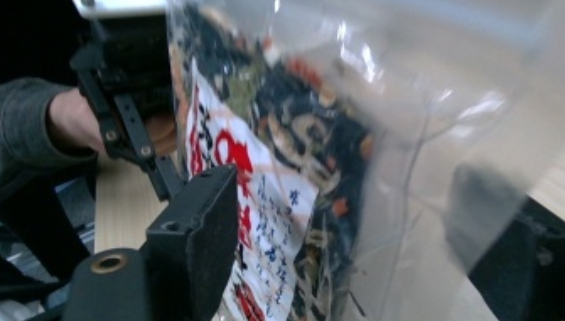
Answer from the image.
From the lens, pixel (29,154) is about 35.5 cm away.
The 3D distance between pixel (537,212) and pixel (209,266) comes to 6.9 cm.
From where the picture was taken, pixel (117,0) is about 21.4 cm away.
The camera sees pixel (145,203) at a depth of 37.2 cm.
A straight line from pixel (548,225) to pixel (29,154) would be 40.6 cm long.
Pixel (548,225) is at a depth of 6.6 cm.
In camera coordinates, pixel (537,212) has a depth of 7.1 cm.
